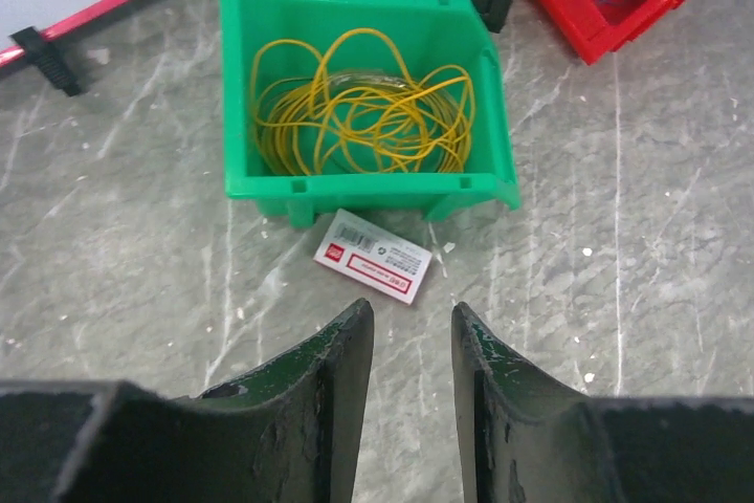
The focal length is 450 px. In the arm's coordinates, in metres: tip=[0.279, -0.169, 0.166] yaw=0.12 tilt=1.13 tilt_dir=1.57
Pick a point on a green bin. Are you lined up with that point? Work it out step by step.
Green bin: pixel (436, 30)
Where the gripper would land if it went straight down: (359, 332)
Gap right in the image ~ 0.031 m
Gap up in the image ~ 0.186 m
Image right, in the arm's axes = (cos(yaw), sin(yaw)) = (cos(0.12), sin(0.12)) = (0.993, 0.120)
Image up, in the arm's axes = (-sin(yaw), cos(yaw)) = (-0.120, 0.993)
Move = gap right * image right + gap up * image up = 0.031 * (0.993, 0.120) + 0.186 * (-0.120, 0.993) = (0.008, 0.188) m
Goal = tip + move = (0.279, -0.169) + (0.008, 0.188) = (0.287, 0.019) m
Length of the move = sqrt(0.008**2 + 0.188**2) = 0.188 m
Lined up (within 0.02 m)? 0.188 >= 0.02, so no
